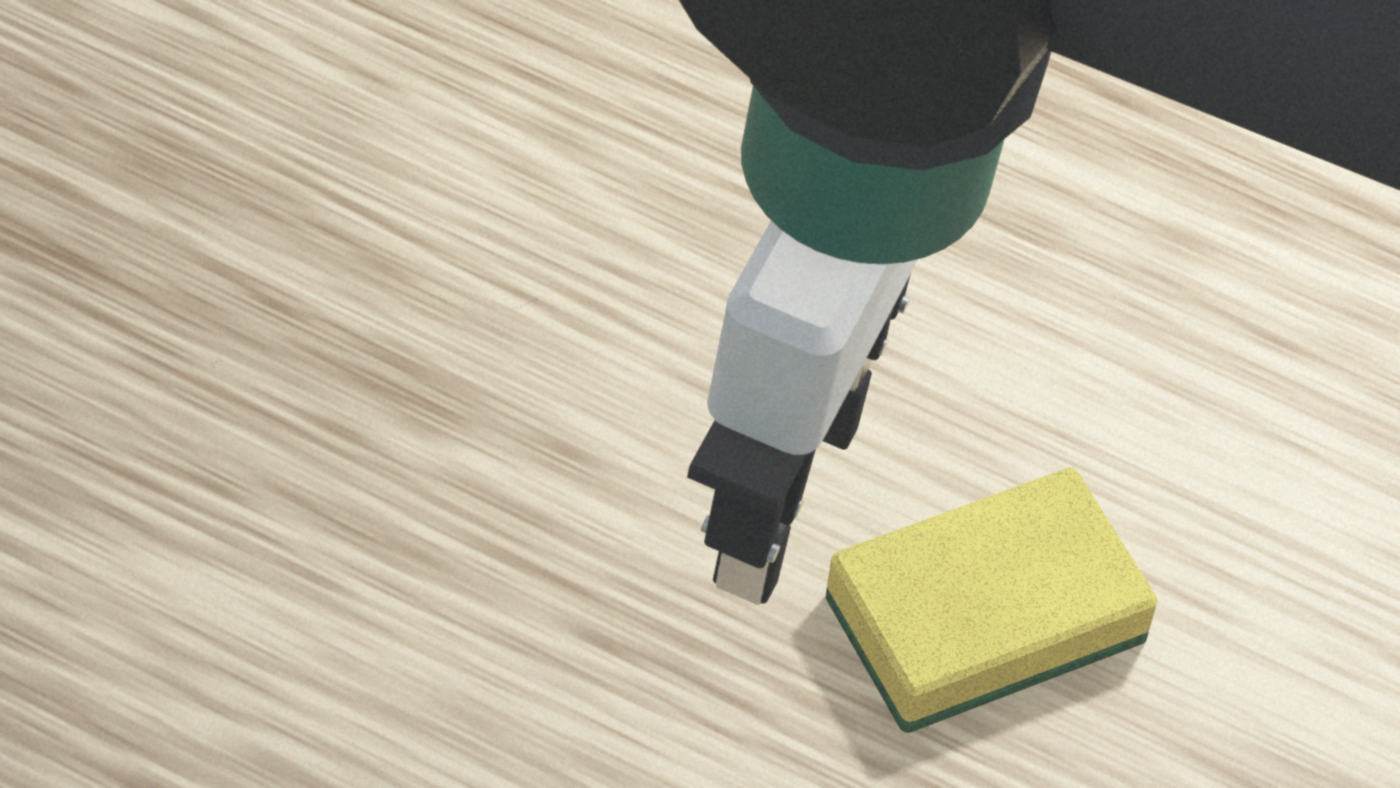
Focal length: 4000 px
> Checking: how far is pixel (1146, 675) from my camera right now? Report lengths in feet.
4.3 feet
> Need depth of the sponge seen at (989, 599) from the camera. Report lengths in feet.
4.2 feet
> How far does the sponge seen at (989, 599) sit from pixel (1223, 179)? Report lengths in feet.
0.7 feet
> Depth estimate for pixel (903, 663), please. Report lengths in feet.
4.2 feet
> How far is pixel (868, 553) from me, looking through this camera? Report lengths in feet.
4.3 feet
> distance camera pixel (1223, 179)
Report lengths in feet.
4.7 feet
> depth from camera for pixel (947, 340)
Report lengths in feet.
4.5 feet
